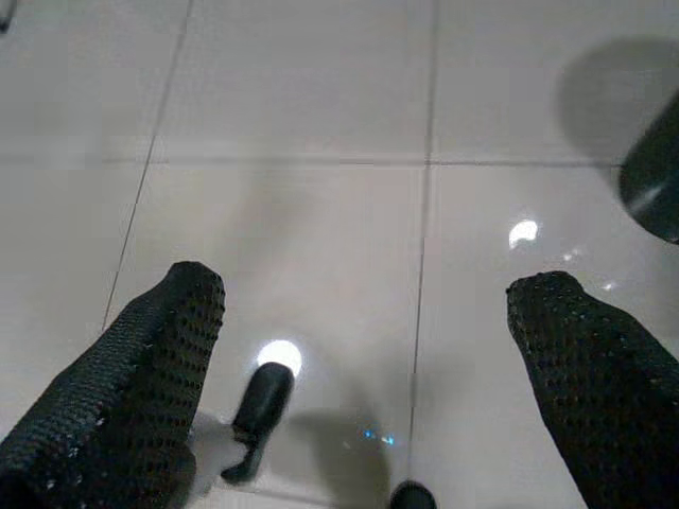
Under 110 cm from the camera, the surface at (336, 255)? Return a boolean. True
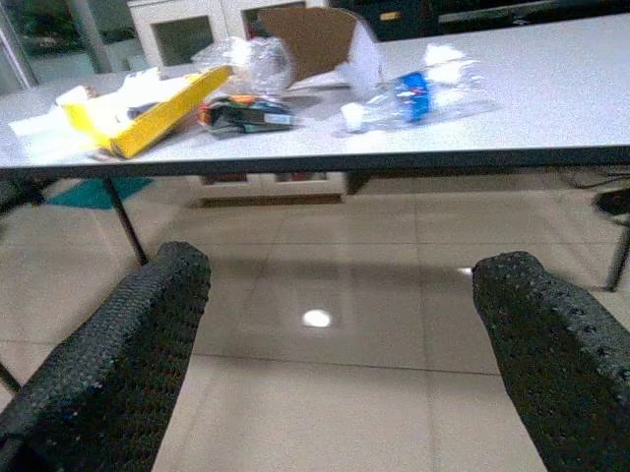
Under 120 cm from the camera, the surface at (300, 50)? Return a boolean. True
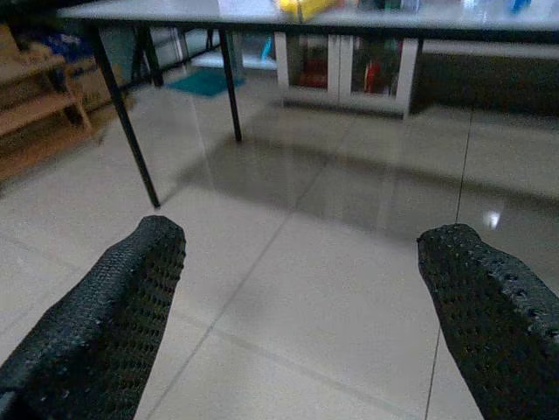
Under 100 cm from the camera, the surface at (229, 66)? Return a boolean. False
